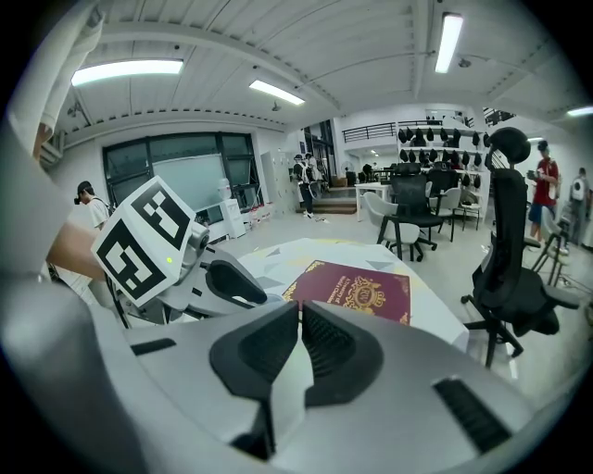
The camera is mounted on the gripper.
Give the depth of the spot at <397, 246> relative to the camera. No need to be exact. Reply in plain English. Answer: The depth is 0.99 metres.
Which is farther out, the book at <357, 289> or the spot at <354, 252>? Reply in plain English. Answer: The spot at <354, 252>, by depth.
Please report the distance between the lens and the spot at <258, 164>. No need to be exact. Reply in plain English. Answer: Somewhere near 3.47 metres.
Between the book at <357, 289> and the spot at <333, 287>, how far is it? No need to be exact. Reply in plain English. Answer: approx 0.05 metres
